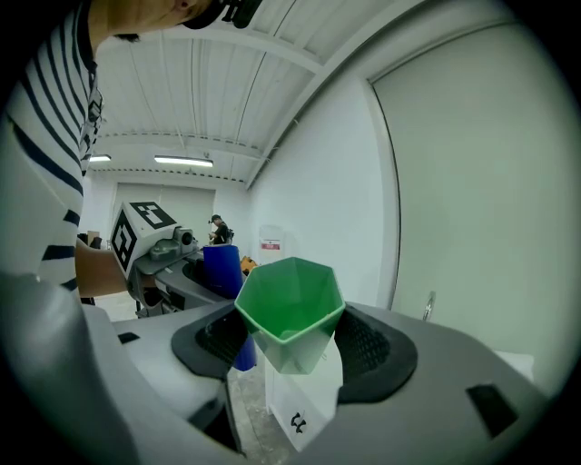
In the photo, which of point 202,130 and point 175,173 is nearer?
point 202,130

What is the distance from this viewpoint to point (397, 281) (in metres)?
0.61

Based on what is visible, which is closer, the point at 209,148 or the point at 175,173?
the point at 209,148

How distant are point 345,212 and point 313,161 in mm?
659

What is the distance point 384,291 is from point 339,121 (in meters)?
1.22

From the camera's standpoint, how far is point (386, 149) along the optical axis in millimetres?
660

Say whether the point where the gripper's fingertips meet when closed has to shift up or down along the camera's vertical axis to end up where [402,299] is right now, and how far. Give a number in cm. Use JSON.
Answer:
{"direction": "down", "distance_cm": 30.5}

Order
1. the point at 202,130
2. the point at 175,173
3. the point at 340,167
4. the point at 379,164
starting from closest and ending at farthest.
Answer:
the point at 379,164 < the point at 340,167 < the point at 202,130 < the point at 175,173

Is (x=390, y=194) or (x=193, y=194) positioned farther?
(x=193, y=194)

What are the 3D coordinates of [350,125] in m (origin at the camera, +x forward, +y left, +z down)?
(0.786, -0.424, -0.745)

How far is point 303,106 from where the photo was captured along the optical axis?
4.616ft

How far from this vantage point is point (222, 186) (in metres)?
3.76

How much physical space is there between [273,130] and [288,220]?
152.8cm

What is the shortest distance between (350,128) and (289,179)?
0.96 m

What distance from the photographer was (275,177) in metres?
2.10

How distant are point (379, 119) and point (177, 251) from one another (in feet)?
3.89

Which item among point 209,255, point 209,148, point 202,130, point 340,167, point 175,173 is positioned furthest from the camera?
point 175,173

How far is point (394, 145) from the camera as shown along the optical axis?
2.145 feet

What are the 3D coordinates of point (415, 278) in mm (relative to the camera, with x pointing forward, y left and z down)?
(524, -619, 236)

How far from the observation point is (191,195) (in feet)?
11.17

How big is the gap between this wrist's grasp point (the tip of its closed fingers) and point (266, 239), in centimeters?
129.5

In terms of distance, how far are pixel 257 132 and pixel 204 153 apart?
1.35 metres

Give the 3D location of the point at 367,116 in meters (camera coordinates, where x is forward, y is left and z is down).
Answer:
(0.657, -0.487, -0.730)

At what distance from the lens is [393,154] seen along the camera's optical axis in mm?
668

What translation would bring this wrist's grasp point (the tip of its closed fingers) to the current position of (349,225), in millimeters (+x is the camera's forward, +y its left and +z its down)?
(678, -355, -85)

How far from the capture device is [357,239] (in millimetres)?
724

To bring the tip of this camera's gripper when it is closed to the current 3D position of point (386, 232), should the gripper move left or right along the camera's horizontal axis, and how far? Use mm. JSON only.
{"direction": "right", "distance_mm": 477}
